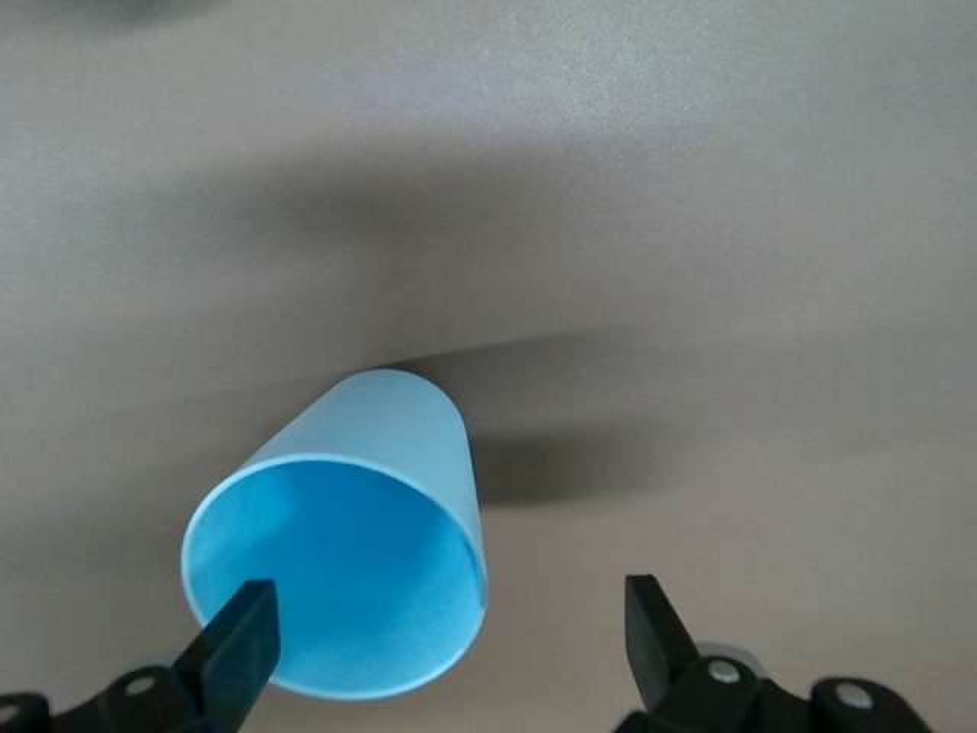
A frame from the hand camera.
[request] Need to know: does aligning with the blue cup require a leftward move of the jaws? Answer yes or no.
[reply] yes
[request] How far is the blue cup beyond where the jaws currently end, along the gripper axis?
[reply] Approx. 2.6 cm.
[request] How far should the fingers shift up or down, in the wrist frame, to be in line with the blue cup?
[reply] Approximately 1.4 cm down.
